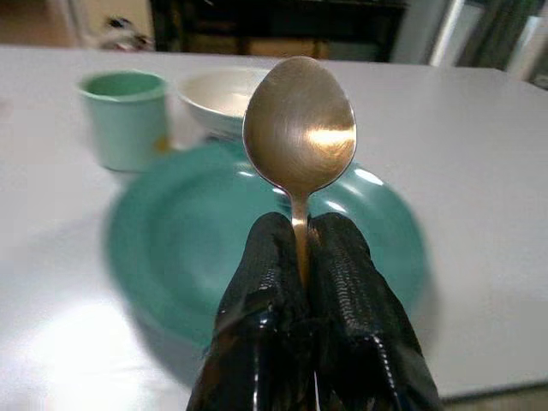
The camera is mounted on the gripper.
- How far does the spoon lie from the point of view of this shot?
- 0.124 m
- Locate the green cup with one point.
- column 126, row 116
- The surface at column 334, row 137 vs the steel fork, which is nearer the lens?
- steel fork not visible
